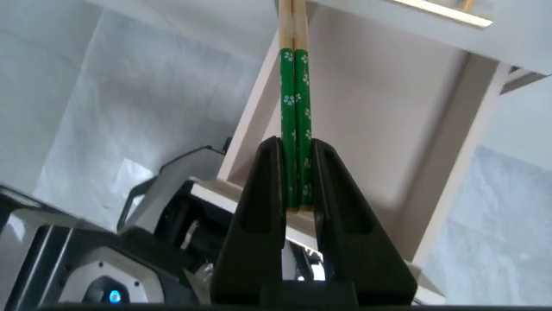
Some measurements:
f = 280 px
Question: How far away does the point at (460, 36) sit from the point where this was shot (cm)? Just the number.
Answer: 38.8

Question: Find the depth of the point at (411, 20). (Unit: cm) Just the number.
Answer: 39.2

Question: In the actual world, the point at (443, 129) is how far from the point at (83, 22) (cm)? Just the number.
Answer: 124.7

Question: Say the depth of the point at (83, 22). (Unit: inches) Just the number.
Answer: 41.4

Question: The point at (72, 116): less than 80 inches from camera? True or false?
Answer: True.

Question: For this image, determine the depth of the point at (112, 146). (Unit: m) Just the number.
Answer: 1.130

